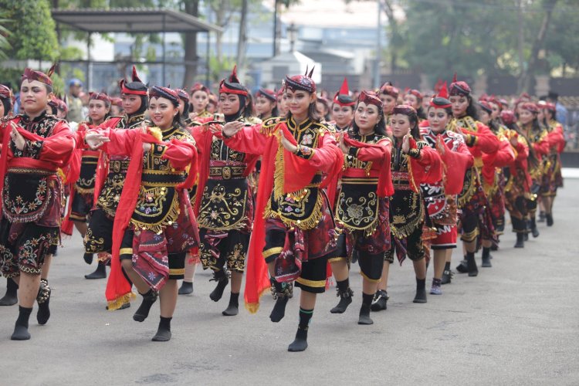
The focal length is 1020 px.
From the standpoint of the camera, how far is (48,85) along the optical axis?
293 inches

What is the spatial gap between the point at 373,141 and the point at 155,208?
6.17ft

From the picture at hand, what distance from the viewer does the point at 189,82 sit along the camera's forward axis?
1043 inches

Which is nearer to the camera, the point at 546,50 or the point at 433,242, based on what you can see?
the point at 433,242

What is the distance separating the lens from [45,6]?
16797mm

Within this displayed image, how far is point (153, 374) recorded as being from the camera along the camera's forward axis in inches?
253

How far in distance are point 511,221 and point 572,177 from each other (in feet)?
46.4

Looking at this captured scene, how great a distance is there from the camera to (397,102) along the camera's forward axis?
12250 mm

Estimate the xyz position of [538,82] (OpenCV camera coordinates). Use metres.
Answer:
(10.42, -4.63, 42.81)

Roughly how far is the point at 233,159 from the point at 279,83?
15.2m

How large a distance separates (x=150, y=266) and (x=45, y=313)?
45.3 inches

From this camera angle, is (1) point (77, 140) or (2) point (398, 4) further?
(2) point (398, 4)

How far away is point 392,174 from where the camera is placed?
8.91 m

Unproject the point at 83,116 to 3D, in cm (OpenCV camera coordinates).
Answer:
(-343, -127, 1705)

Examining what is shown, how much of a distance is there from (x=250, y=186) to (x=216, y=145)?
0.60m

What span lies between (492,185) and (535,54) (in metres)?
32.5

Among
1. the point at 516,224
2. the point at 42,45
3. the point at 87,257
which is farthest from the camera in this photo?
the point at 42,45

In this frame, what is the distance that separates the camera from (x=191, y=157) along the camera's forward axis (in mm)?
7277

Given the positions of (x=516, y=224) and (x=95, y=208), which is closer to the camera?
(x=95, y=208)

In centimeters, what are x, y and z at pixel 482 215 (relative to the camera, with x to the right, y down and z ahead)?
(211, 24, 1115)

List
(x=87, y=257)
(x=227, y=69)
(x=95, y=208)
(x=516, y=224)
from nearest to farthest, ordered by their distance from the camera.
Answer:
(x=95, y=208), (x=87, y=257), (x=516, y=224), (x=227, y=69)

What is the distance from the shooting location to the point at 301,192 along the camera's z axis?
23.7 feet

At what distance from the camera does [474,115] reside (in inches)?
415
